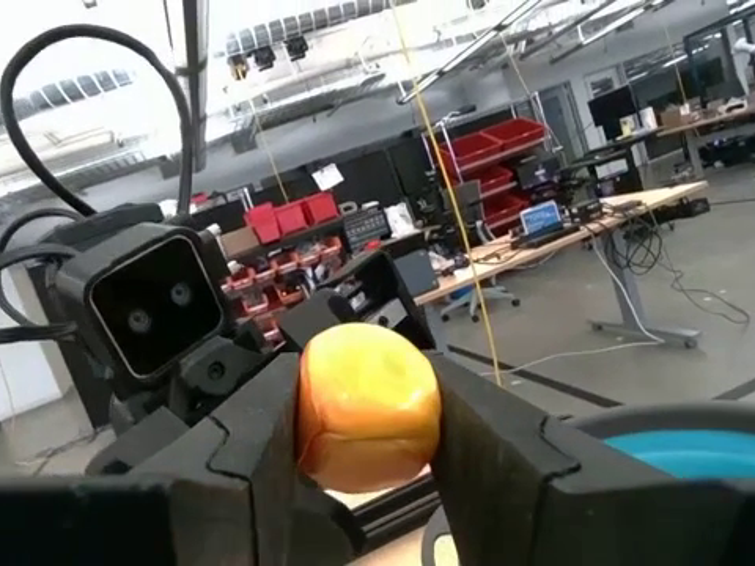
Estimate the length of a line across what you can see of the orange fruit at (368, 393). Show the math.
True size ≈ 2.9 cm
Endpoints: (368, 324), (368, 491)
Size in the image = 491 − 324 = 167 px
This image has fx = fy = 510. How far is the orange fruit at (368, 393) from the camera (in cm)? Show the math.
Depth = focal length × true size ÷ size in the image = 510 × 2.9 ÷ 167 = 8.9 cm
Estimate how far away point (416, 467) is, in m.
0.086
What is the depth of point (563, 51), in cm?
526.3
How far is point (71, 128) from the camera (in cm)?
414.7
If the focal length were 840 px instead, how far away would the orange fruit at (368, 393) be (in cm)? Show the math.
Depth = focal length × true size ÷ size in the image = 840 × 2.9 ÷ 167 = 14.6 cm
